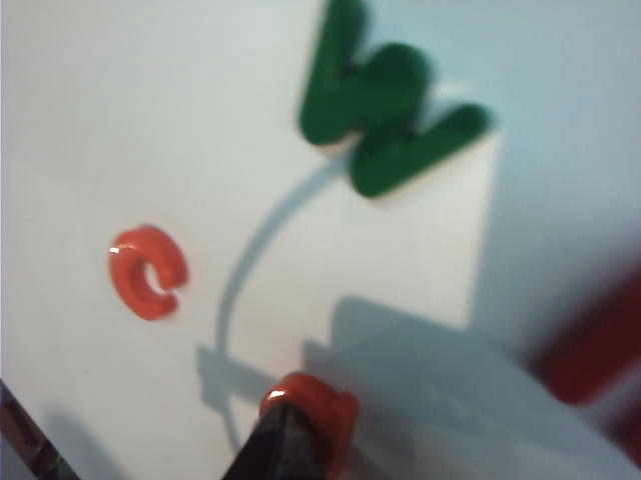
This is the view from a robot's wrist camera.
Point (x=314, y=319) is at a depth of 97 mm.
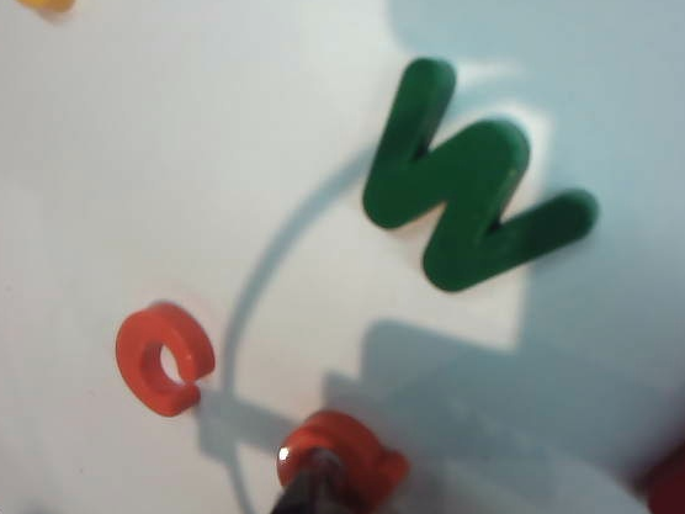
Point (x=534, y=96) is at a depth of 73 mm.
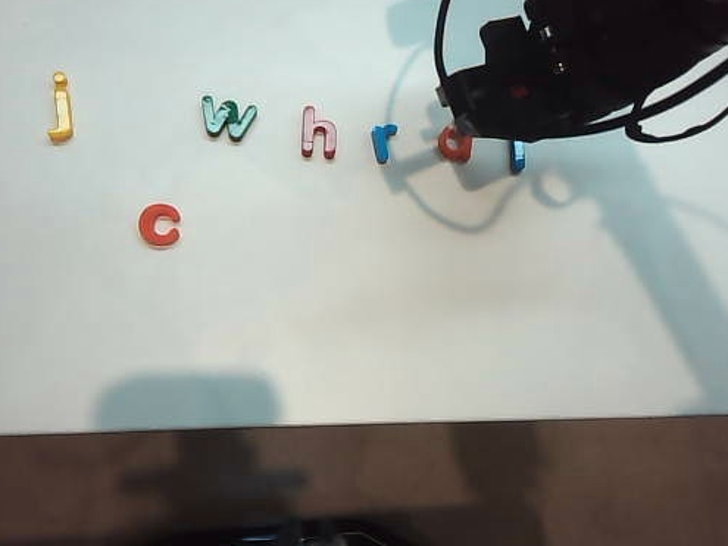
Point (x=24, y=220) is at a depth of 376 mm.
